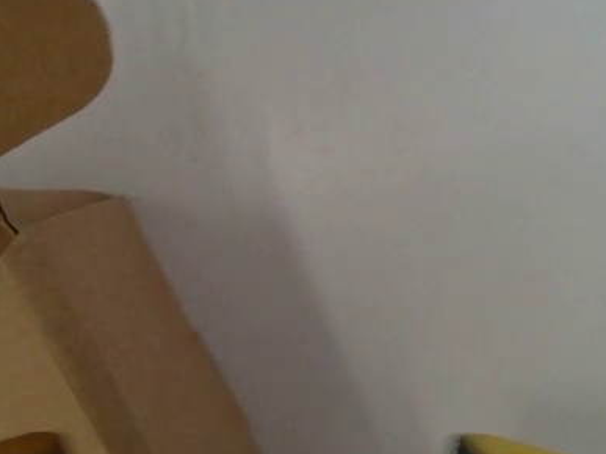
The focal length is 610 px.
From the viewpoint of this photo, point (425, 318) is 12 centimeters away.
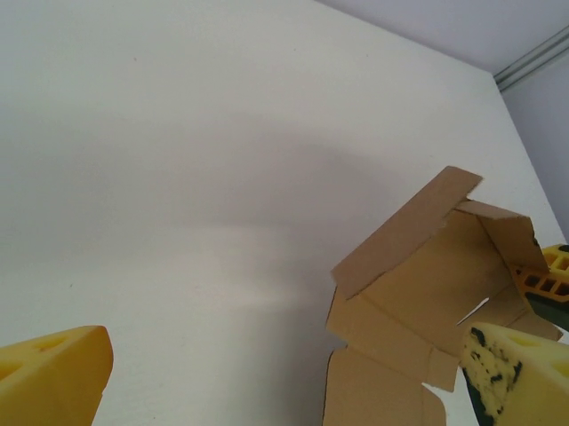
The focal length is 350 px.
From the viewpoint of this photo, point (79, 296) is 22 centimeters away.
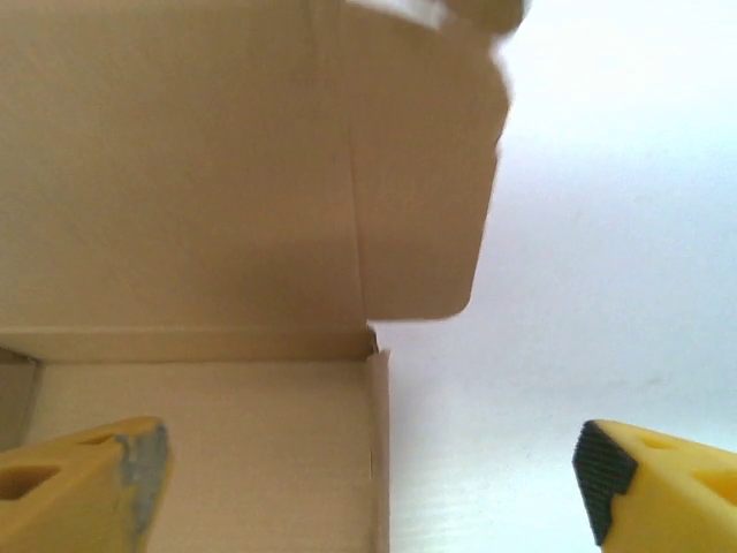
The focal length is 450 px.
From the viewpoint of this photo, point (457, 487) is 17 centimeters away.
